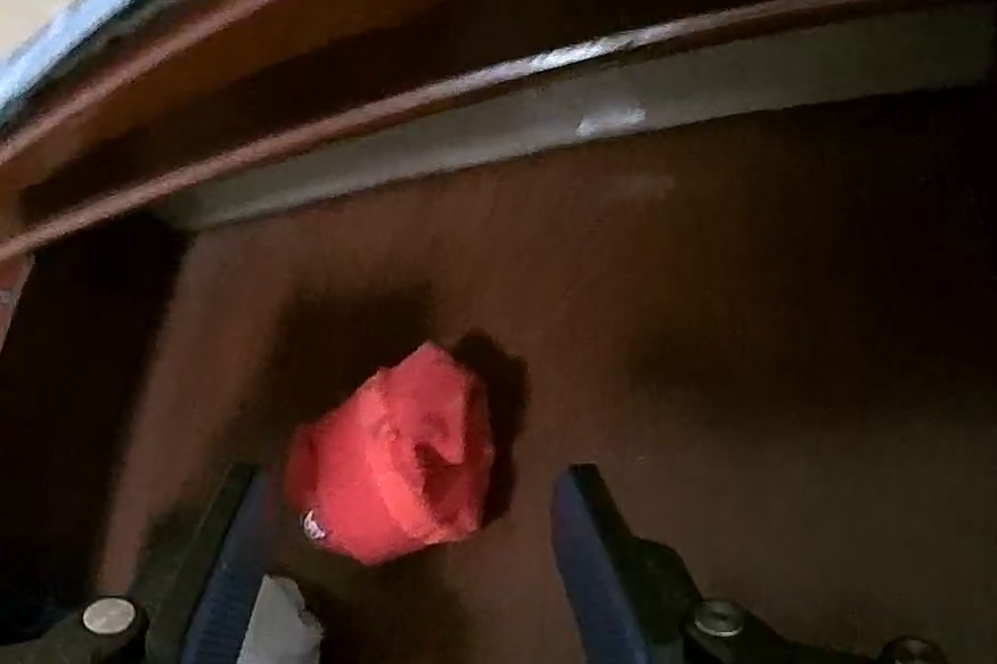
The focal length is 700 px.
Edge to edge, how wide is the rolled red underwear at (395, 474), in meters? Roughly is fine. about 0.07 meters
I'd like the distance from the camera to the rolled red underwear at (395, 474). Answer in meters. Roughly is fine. about 0.20 meters
